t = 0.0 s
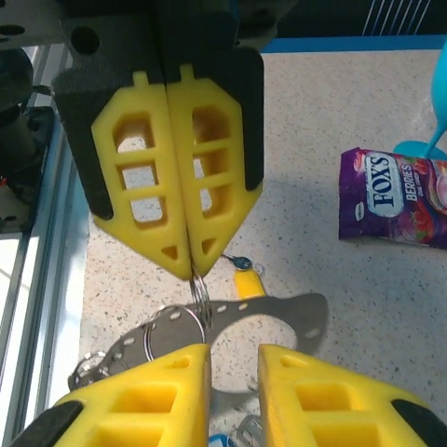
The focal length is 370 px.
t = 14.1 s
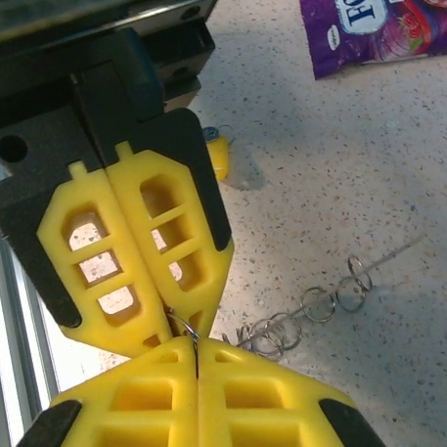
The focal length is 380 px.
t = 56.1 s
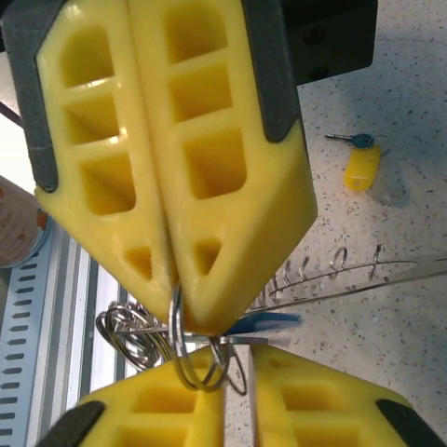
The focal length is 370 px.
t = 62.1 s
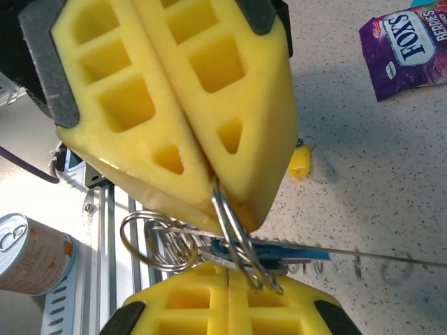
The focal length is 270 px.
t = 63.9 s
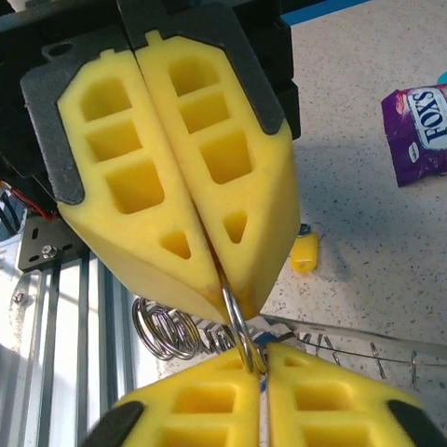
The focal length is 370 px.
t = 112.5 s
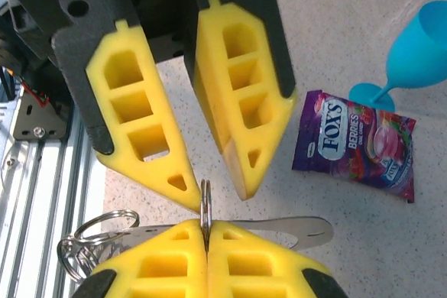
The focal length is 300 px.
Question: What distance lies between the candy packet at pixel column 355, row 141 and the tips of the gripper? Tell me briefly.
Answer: Something like 37.7 centimetres.

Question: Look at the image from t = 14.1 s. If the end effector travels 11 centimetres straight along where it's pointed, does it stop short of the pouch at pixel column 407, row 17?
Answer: Yep.

